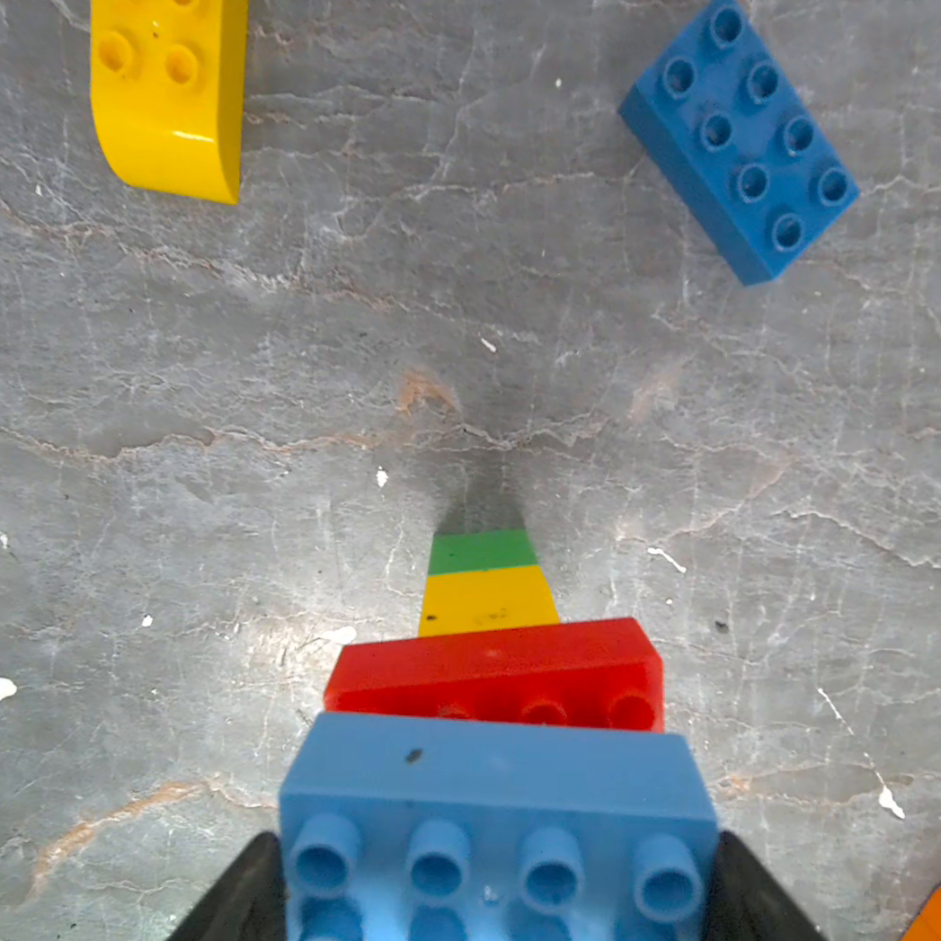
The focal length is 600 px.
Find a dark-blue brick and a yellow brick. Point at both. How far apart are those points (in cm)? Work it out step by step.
Dark-blue brick: at (740, 134), depth ≈ 16.4 cm
Yellow brick: at (488, 600), depth ≈ 15.2 cm
Difference across the image ≈ 13.6 cm
Depth difference = 16.4 − 15.2 = 1.2 cm
Straight-line distance = √(difference across the image² + depth difference²) = √(13.6² + 1.2²) = 13.7 cm
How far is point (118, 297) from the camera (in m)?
0.181
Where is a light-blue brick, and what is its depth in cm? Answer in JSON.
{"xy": [498, 778], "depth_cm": 8.8}
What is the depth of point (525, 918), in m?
0.087
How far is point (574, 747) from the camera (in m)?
0.095
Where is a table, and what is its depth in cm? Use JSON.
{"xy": [11, 433], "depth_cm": 18.8}
